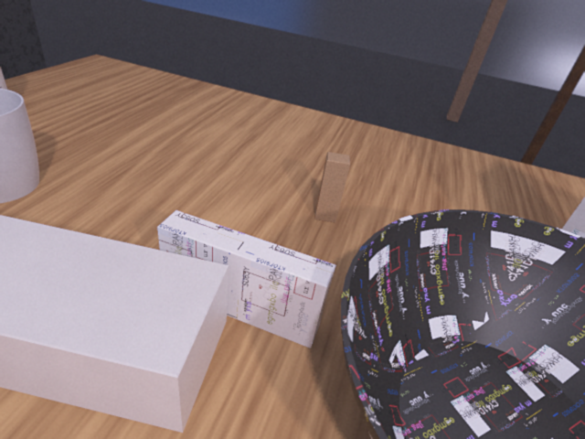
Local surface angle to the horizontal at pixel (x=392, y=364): 49°
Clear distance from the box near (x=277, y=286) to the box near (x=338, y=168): 5 inches
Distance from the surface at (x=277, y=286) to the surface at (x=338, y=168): 6 inches
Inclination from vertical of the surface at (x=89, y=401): 0°
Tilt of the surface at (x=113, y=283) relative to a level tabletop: 0°
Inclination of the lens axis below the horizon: 37°
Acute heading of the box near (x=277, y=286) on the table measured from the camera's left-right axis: 20°
